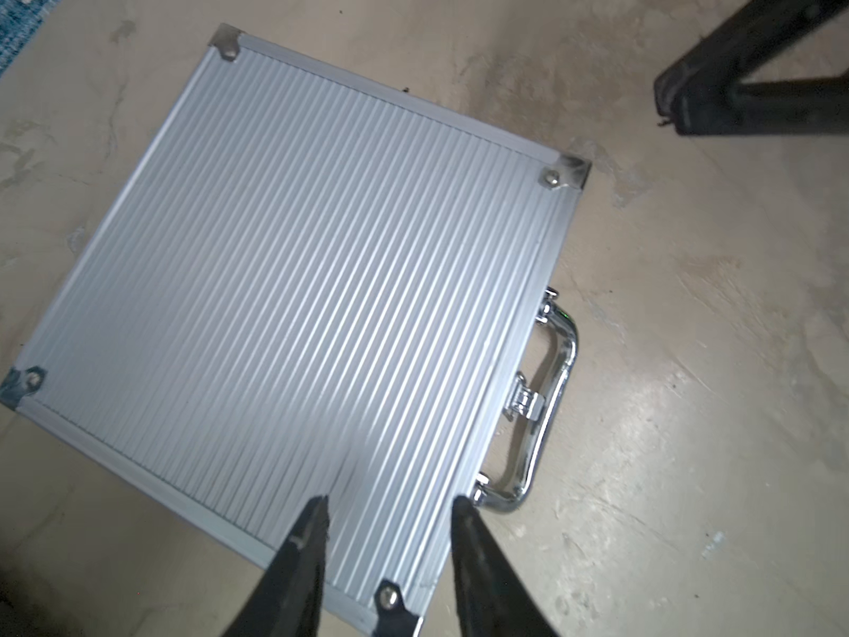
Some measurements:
What is the depth gap between the gripper fingertips and the curved chrome handle at <561, 386>, along the approach direction only? Answer in centimeters.
approximately 10.0 cm
My fingers vs the curved chrome handle at <561, 386>: how far apart, left to right? Answer in centimeters.
right: 9.7 cm
